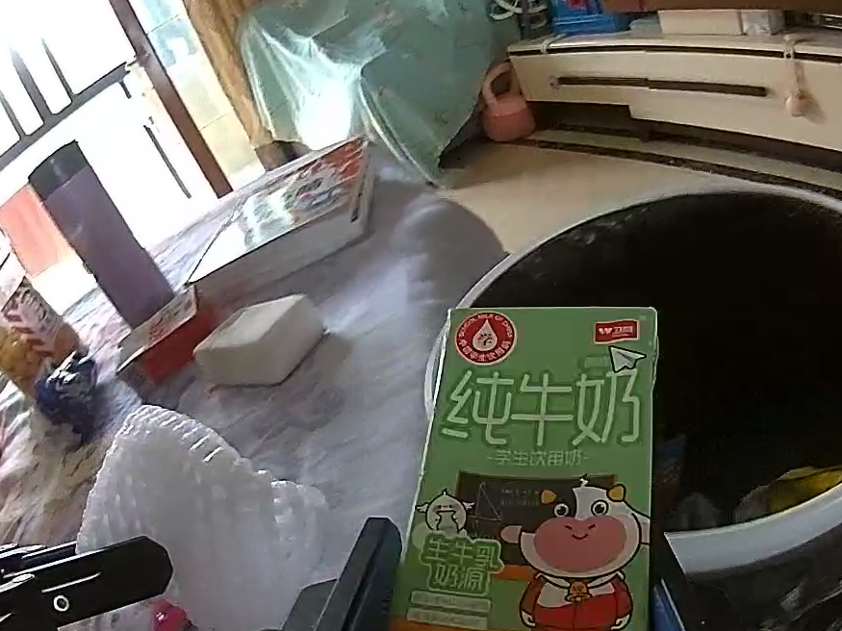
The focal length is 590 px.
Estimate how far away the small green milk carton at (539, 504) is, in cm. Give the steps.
True size: about 4.5 cm
Endpoints: (414, 499), (652, 510)
Apparent size = sqrt((652 - 414)^2 + (510 - 499)^2) = 238 px
Distance from the camera = focal length * true size / apparent size = 590 * 4.5 / 238 = 11.2 cm
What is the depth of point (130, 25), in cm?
177.0
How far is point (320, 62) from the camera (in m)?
1.667
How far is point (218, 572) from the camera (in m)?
0.148
